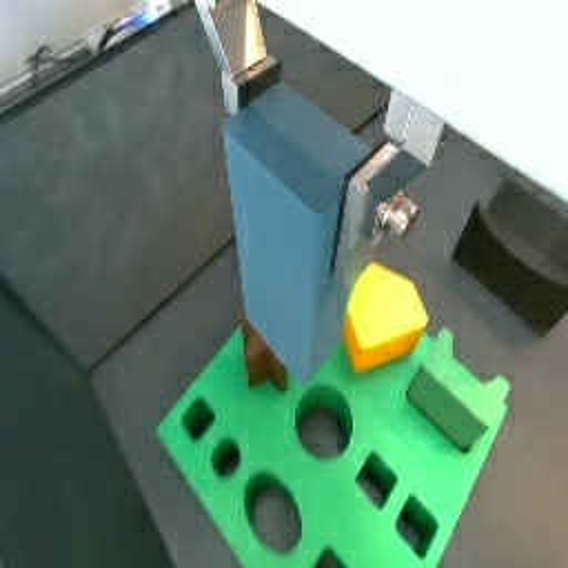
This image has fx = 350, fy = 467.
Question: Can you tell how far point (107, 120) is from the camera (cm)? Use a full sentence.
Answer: The distance from the camera to point (107, 120) is 39.0 cm.

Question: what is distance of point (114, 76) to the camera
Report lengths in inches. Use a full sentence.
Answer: Point (114, 76) is at a depth of 15.3 in.

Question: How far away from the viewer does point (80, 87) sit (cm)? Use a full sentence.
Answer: Point (80, 87) is at a depth of 37.6 cm.

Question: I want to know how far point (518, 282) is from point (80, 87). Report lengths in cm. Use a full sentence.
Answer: The direct distance between point (518, 282) and point (80, 87) works out to 50.9 cm.

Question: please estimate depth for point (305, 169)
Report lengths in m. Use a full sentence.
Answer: Point (305, 169) appears at a camera distance of 0.123 m.

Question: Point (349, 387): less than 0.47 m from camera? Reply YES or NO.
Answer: YES

